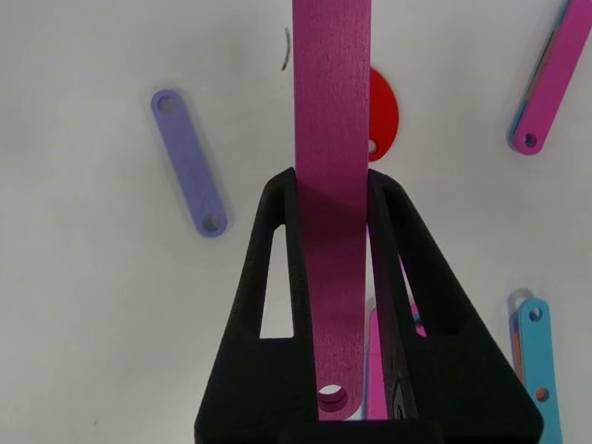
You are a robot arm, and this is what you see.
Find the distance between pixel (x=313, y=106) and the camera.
113 millimetres
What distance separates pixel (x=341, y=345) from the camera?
133 millimetres
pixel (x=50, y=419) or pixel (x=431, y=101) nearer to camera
pixel (x=50, y=419)
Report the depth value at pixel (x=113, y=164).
268 millimetres
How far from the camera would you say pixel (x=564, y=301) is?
308 millimetres
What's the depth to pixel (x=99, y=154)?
267 millimetres
